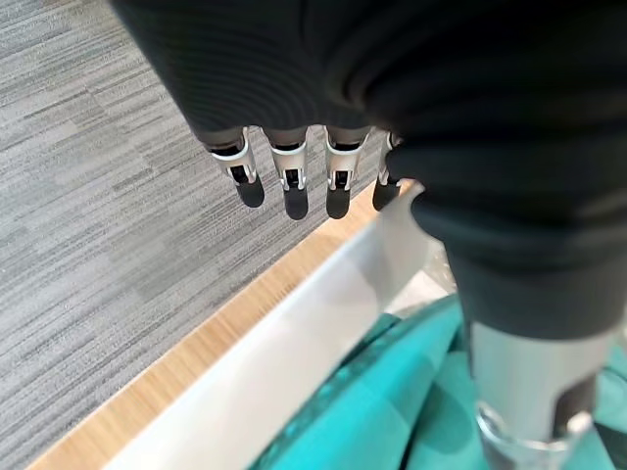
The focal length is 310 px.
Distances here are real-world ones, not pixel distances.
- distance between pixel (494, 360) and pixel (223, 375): 0.07 metres
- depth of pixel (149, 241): 0.66 metres
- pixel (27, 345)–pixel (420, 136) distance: 0.78 metres
